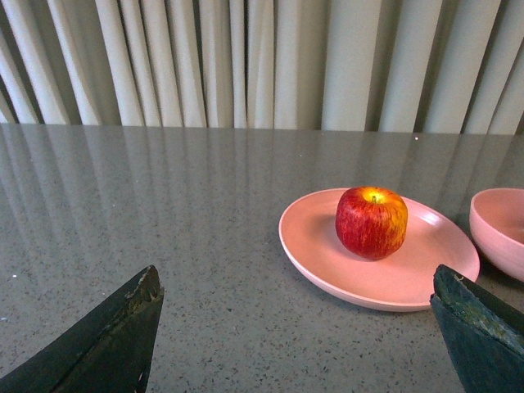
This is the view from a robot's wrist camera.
**Would packing the apple away shrink the tally of items left of the gripper in the camera's view?**
no

**To bring the bowl at pixel (497, 208) to the middle of the view, should the viewport pan right or left?**
right

**Turned upside down, would this picture show the apple on the gripper's right?**
no

